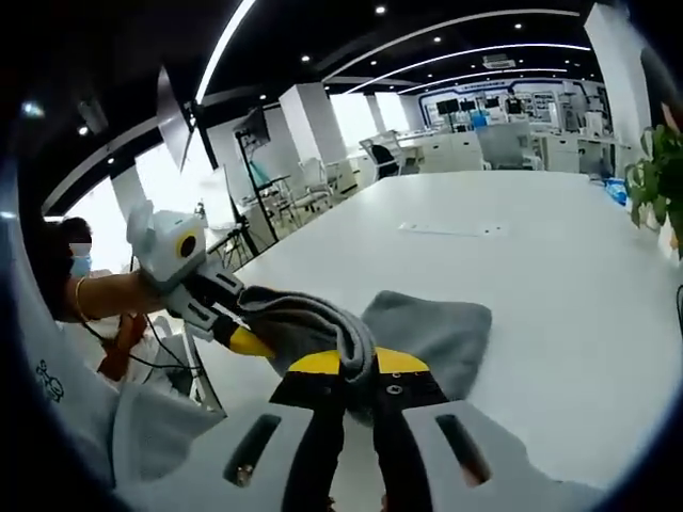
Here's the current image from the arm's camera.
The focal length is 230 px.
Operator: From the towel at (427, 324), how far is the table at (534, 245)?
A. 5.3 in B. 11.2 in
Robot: B
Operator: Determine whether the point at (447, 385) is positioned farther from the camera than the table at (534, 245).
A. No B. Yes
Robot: A
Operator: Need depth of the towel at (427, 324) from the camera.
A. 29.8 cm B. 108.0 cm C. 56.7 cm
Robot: A
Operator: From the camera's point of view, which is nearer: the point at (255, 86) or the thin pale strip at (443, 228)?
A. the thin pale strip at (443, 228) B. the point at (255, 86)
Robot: A
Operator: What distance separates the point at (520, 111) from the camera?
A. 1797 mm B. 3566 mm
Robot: B
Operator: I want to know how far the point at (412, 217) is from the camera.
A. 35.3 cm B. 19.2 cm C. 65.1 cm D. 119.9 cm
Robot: C
